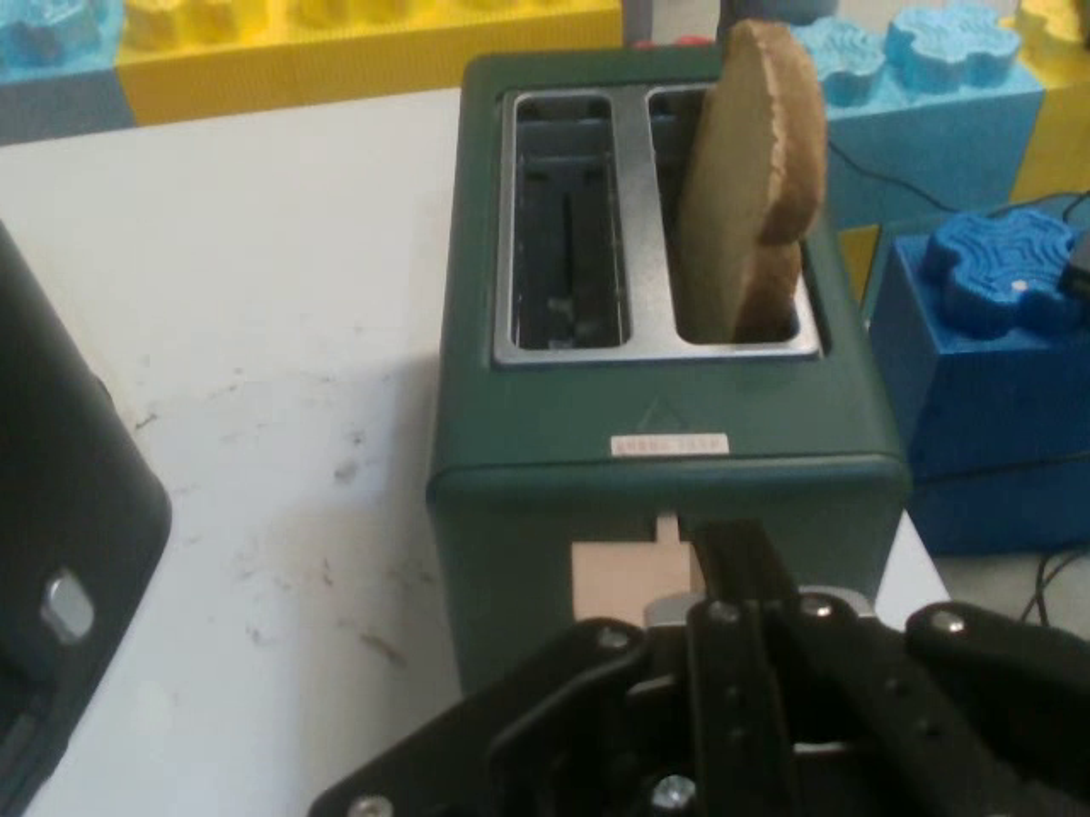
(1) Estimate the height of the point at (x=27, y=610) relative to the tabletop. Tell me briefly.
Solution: It's 0.059 meters up.
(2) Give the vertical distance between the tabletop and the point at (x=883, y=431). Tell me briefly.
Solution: Its height is 0.157 meters.
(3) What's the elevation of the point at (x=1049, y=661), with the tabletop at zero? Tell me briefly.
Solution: It's 0.247 meters up.
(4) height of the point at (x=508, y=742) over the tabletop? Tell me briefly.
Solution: It's 0.254 meters up.
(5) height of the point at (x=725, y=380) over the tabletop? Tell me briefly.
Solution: Its height is 0.159 meters.
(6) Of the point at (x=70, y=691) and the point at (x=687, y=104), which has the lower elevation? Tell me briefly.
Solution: The point at (x=70, y=691) is lower.
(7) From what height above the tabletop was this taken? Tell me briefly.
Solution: It's 0.365 meters up.
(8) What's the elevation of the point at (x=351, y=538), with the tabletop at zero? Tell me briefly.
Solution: It's 0.000 meters up.
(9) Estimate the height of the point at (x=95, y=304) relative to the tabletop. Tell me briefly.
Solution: It's 0.000 meters up.
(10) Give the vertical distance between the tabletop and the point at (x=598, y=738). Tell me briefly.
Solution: It's 0.239 meters up.
